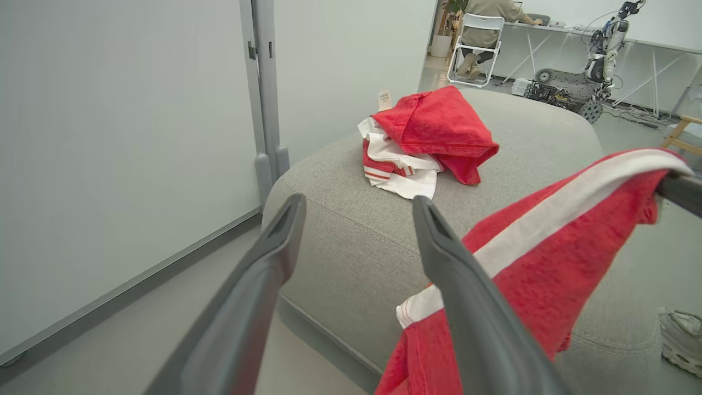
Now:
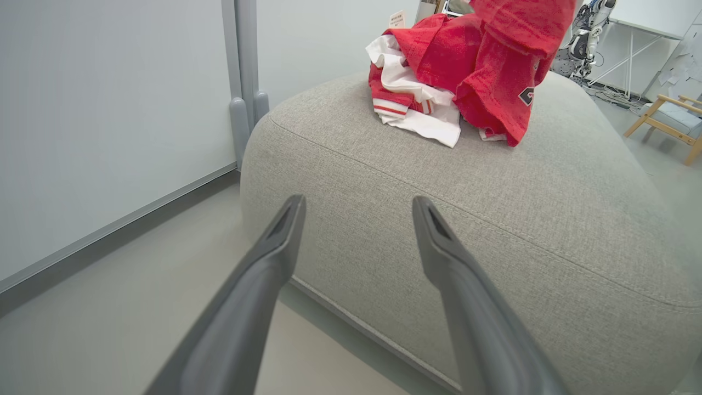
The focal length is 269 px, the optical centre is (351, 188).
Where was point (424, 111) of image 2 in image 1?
[406, 173]
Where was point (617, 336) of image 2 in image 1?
[563, 373]
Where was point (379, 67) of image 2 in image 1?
[368, 141]
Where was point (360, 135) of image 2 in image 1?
[352, 197]
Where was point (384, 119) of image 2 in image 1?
[372, 182]
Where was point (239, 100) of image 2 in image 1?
[263, 155]
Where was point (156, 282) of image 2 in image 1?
[191, 314]
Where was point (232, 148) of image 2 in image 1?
[257, 195]
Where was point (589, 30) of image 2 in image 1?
[604, 55]
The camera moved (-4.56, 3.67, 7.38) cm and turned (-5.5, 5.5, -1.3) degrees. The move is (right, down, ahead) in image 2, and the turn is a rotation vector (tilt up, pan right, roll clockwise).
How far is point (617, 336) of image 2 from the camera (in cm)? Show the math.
Match in image 1: (563, 373)
Lens distortion: too large to triangulate
Depth by eye ≈ 21.3 cm
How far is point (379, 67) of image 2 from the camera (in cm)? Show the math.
Match in image 1: (368, 141)
Lens distortion: small
Corrected for the turn = (368, 141) rotated by (5.5, -5.5, 1.3) degrees = (344, 114)
Disparity in y = 114 - 67 = 47 px
Pixels from centre = 114 - 188 = -74 px
Depth = (focal length × move down - pixels from centre × move ahead) / disparity = (269 × 3.67 - (-74) × 7.38) / 47 = (987.23 - (-546.12)) / 47 = 1533.35 / 47 = 32.6 cm
